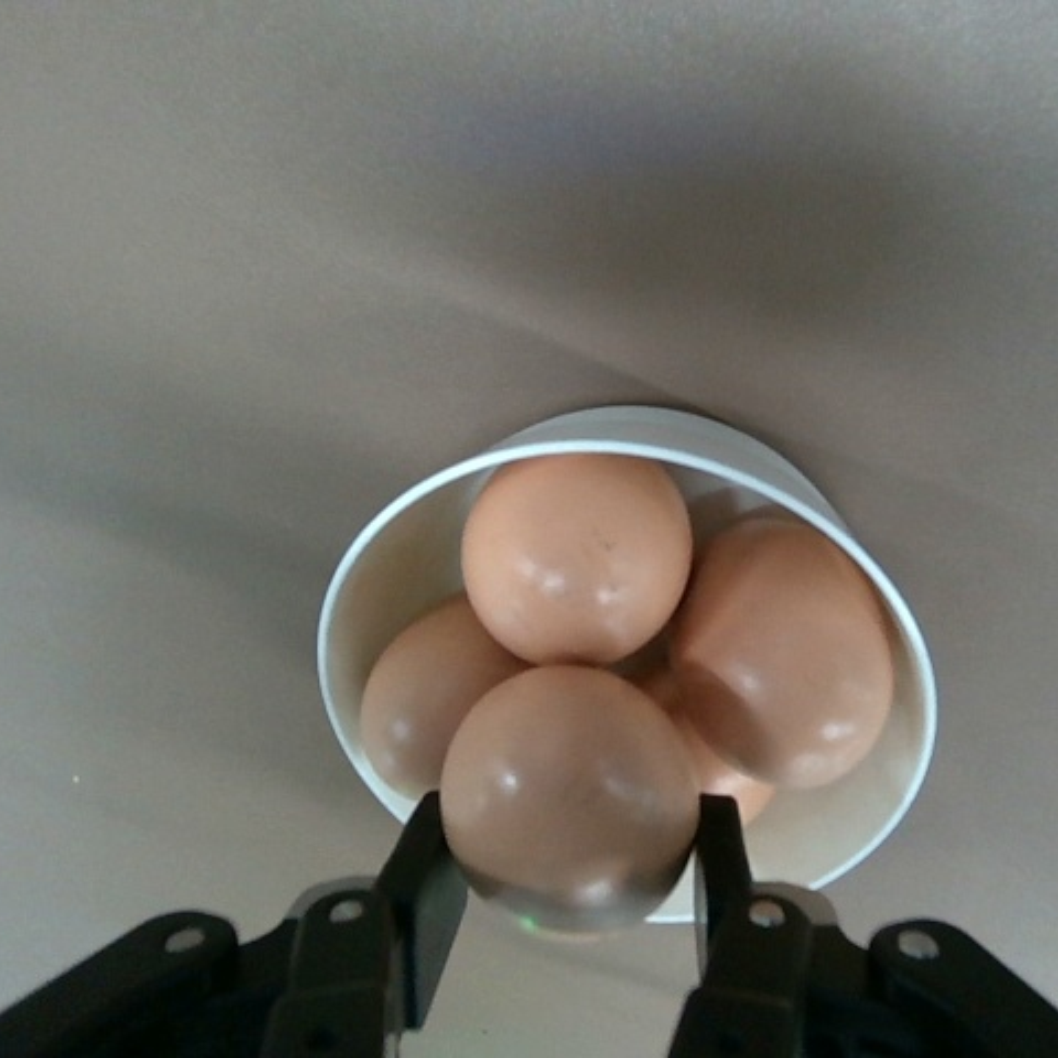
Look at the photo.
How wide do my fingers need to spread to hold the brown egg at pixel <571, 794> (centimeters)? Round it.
About 4 cm, judging by the image.
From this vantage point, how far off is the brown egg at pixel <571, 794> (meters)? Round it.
The camera is 0.13 m from the brown egg at pixel <571, 794>.
